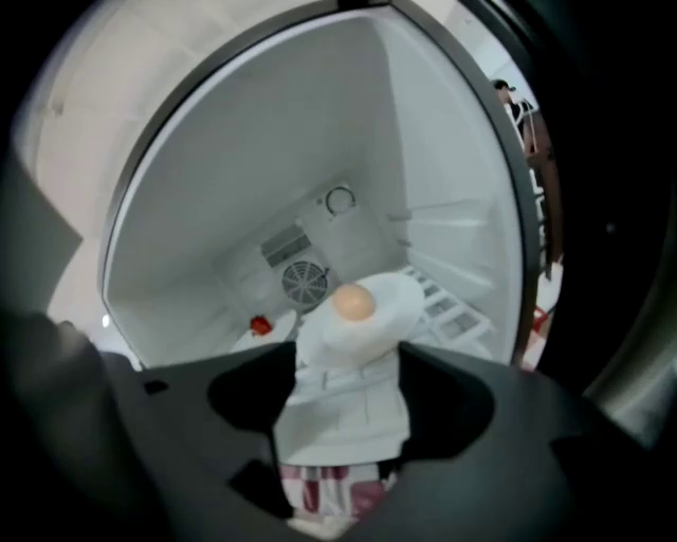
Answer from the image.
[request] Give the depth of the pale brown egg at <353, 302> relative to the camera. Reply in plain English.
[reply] Measured from the camera, the pale brown egg at <353, 302> is 15.8 centimetres away.
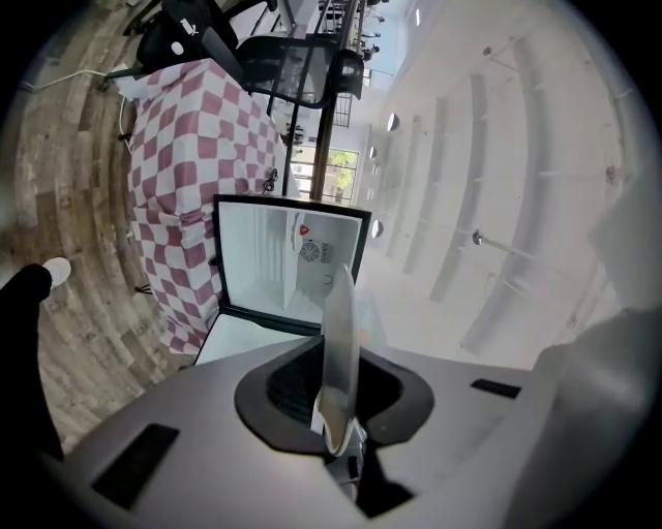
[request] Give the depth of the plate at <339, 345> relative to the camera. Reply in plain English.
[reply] Measured from the camera, the plate at <339, 345> is 9.1 centimetres away.
